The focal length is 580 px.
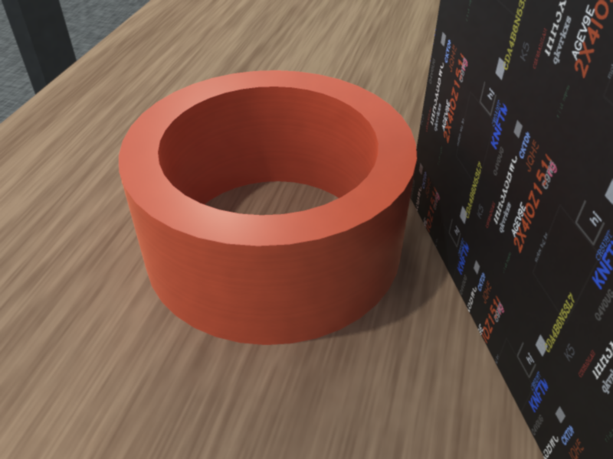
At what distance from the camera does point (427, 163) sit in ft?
0.747

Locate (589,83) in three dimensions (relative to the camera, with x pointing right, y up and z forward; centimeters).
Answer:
(6.2, 3.2, 12.7)

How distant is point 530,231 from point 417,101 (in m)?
0.169

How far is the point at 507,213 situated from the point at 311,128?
0.097 metres

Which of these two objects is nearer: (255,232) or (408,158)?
(255,232)

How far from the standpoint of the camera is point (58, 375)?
0.190 meters

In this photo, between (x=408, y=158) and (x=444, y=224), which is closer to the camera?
(x=408, y=158)

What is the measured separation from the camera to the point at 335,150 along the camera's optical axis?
24.0 centimetres

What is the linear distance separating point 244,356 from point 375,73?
0.202m

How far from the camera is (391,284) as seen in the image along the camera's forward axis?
21.8 cm

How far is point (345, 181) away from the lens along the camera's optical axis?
245mm

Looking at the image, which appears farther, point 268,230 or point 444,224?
point 444,224

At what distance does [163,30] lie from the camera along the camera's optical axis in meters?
0.375

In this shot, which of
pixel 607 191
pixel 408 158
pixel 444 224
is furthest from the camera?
pixel 444 224

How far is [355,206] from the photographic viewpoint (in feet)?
0.584

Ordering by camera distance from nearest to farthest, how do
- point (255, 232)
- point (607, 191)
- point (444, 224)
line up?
point (607, 191), point (255, 232), point (444, 224)

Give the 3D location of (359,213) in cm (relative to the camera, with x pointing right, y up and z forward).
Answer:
(1.6, 0.5, 17.6)

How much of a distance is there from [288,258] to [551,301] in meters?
0.073

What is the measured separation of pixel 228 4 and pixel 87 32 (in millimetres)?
1922

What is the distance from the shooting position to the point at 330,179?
0.252 m

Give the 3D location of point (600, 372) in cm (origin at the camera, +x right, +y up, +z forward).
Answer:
(6.9, -3.4, 13.7)

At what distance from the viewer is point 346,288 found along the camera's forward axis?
0.190m

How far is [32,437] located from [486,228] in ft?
0.503
